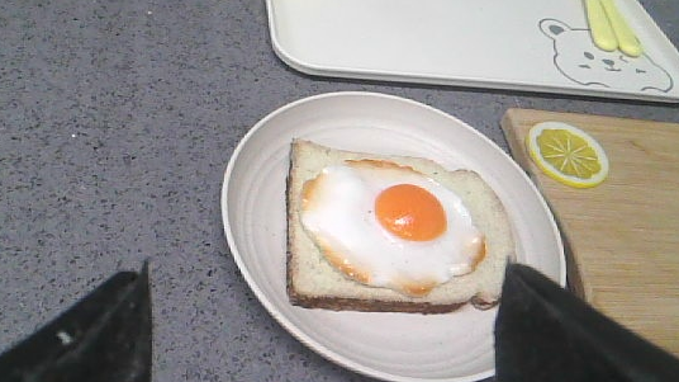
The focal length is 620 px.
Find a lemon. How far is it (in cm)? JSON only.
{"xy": [564, 151], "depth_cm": 43.3}
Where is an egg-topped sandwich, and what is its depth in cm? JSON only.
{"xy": [392, 234], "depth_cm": 34.1}
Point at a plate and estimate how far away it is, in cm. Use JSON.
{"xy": [398, 348], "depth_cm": 32.1}
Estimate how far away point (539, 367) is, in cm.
9.2
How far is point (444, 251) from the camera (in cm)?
34.4
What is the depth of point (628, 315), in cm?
35.4
